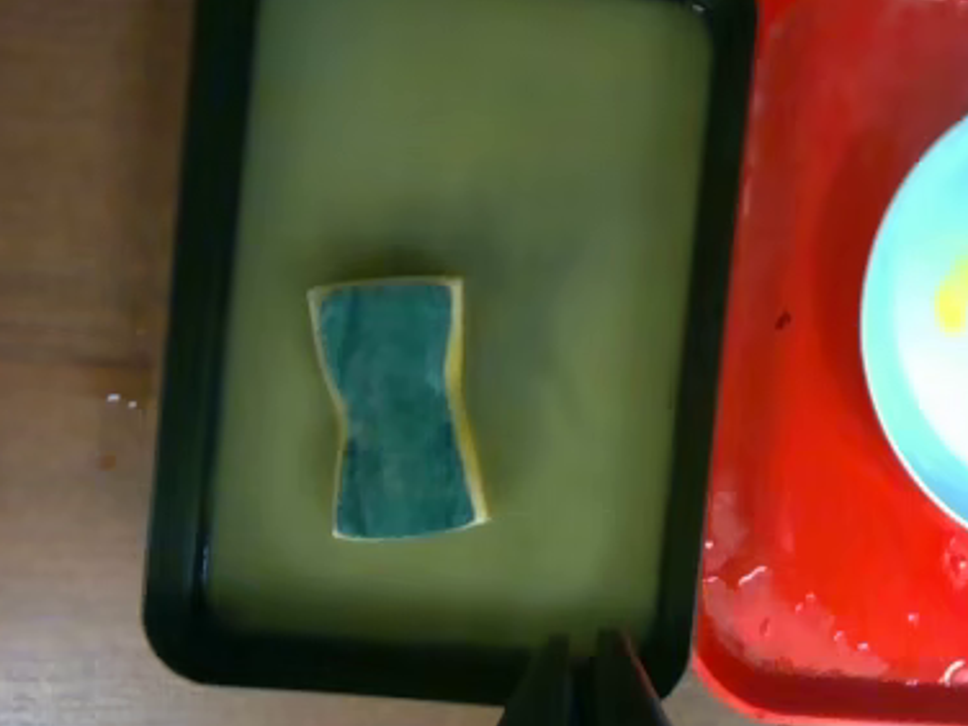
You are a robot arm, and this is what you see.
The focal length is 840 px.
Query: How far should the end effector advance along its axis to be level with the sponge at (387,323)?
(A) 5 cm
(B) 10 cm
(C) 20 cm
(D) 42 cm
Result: (C)
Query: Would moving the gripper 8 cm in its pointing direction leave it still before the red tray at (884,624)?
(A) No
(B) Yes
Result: (B)
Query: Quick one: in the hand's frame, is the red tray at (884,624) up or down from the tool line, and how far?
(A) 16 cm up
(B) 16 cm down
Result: (B)
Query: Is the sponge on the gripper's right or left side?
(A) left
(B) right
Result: (A)
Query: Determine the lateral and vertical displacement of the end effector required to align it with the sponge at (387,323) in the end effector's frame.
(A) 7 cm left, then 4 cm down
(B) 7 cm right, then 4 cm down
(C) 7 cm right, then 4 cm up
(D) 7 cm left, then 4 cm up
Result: (A)
